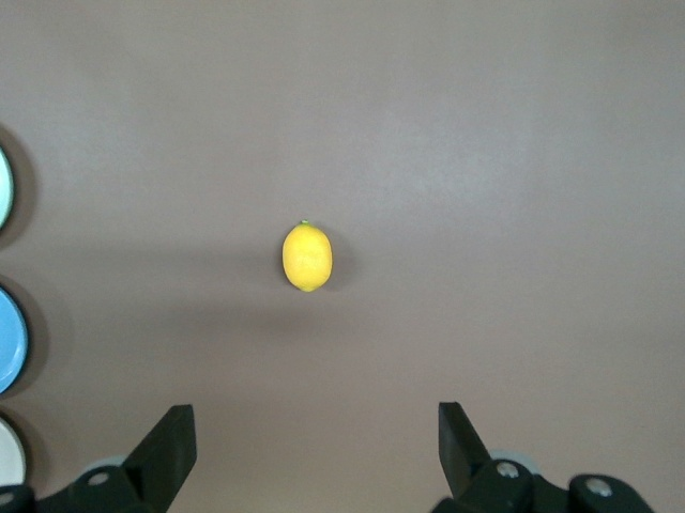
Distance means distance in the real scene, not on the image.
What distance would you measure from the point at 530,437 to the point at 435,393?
6.11 inches

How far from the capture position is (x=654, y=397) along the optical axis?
1.921ft

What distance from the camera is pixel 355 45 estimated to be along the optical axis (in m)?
0.536

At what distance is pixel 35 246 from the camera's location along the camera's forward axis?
0.578 metres

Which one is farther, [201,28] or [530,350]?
[530,350]

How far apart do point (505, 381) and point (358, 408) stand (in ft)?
0.704

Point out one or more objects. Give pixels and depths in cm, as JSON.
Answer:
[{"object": "yellow lemon", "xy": [307, 257], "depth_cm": 51.8}]

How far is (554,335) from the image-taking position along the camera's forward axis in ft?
1.895

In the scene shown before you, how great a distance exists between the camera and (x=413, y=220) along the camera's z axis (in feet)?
1.846

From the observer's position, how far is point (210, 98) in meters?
0.549

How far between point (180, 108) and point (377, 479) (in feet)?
1.955

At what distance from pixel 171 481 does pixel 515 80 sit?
0.579 meters

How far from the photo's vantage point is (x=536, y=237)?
56.2cm

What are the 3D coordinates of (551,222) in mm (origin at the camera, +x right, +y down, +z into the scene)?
(280, -48, 559)

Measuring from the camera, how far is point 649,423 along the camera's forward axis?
23.24 inches

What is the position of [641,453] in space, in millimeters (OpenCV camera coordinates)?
(431, 284, 596)
